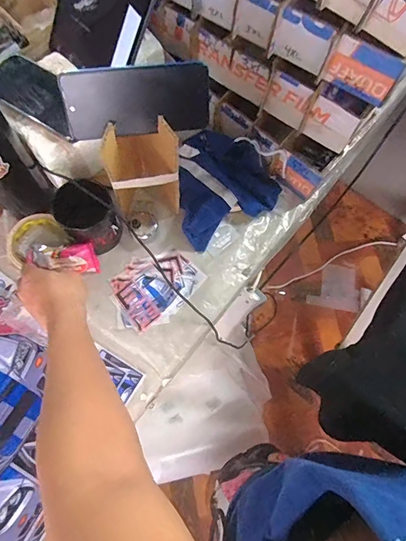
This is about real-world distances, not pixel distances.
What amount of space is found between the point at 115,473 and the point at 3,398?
33.4 centimetres

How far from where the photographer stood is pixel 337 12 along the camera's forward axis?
0.461 m

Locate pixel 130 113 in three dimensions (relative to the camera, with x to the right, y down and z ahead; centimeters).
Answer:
(-8.8, -19.0, 47.4)

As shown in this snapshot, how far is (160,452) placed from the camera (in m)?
0.858

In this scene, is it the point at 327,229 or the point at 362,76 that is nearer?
the point at 362,76

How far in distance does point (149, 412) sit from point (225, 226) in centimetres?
49.4

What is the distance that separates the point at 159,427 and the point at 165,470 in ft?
0.461

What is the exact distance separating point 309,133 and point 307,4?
168 mm

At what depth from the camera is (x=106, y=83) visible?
0.449 metres

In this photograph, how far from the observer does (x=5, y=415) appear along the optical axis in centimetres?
54.2

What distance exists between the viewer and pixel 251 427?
83.8cm

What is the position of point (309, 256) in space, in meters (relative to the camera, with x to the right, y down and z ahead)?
(0.395, -0.052, 1.442)

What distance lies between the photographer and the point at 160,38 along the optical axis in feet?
2.041

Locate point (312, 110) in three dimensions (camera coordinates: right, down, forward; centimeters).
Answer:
(15.7, -23.1, 56.0)

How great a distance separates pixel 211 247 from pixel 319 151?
0.804 ft

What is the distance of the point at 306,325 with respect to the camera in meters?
1.377

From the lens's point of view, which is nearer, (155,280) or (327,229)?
(155,280)

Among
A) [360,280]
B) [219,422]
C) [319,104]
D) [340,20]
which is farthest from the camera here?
[360,280]

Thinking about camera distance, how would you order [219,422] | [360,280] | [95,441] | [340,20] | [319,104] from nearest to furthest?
1. [95,441]
2. [340,20]
3. [319,104]
4. [219,422]
5. [360,280]

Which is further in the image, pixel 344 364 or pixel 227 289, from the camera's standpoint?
pixel 227 289

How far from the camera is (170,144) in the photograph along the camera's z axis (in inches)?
18.58

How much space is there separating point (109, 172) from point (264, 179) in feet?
0.846

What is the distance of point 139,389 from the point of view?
55.0cm
